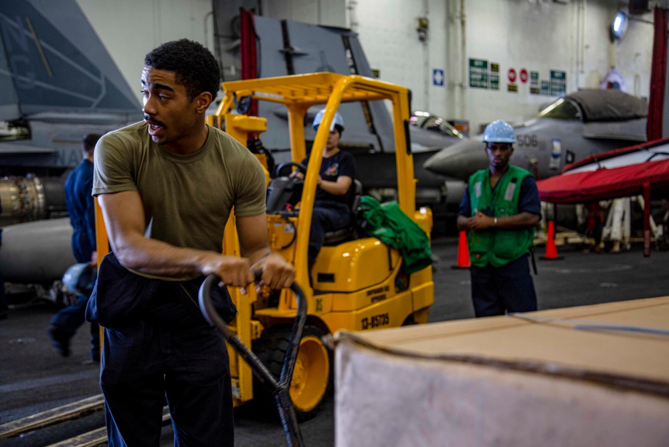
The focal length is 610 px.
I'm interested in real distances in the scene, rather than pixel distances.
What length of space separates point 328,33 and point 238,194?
8537mm

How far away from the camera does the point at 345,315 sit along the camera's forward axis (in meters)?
4.02

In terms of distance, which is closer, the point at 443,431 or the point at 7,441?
the point at 443,431

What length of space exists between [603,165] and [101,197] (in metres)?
6.96

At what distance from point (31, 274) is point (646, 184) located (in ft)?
23.1

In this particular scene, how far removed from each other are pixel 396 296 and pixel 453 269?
611cm

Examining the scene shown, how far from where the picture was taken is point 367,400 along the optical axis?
749 mm

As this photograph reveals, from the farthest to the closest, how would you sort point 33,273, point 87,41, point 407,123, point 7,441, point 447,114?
point 447,114 → point 87,41 → point 33,273 → point 407,123 → point 7,441

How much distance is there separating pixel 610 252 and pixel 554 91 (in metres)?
9.23

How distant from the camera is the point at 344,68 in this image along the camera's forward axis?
401 inches

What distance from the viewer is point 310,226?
3.92 metres

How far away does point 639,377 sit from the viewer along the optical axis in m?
0.60

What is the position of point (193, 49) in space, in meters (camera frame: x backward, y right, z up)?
(-1.75, -0.40, 0.50)

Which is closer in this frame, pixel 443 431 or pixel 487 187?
pixel 443 431

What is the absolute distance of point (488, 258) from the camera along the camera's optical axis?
151 inches

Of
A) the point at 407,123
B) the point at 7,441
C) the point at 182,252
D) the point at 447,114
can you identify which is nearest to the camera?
the point at 182,252

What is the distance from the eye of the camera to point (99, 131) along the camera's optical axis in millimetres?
10258

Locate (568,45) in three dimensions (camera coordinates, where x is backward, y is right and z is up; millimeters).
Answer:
(-20578, 7914, 5984)

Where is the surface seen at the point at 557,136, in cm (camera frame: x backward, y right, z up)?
(-1341, 491, 191)

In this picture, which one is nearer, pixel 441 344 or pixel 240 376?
pixel 441 344

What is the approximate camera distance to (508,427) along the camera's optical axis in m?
0.64

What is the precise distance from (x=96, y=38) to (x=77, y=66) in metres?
0.78

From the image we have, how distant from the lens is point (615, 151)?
7.55 m
